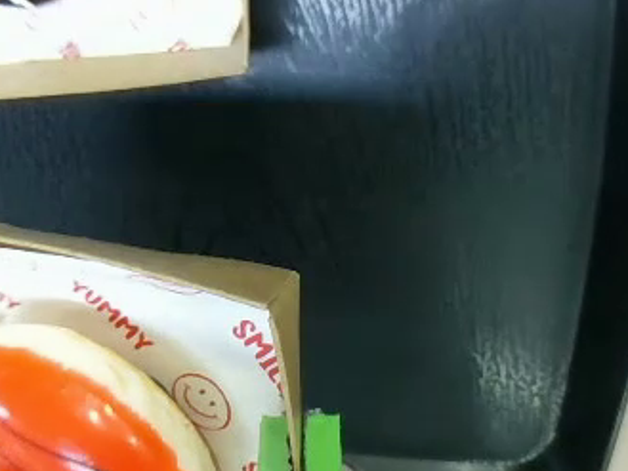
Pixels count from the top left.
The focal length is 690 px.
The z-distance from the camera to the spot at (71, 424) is 0.145 metres.
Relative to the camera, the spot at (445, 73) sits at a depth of 0.222 metres.
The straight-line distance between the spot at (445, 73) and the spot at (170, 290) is 0.125 metres.
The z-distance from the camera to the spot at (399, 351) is 0.267 metres.
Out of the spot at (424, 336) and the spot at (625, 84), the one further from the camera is the spot at (424, 336).
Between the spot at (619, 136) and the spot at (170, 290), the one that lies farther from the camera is the spot at (619, 136).
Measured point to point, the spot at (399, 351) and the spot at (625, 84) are 0.131 metres apart.
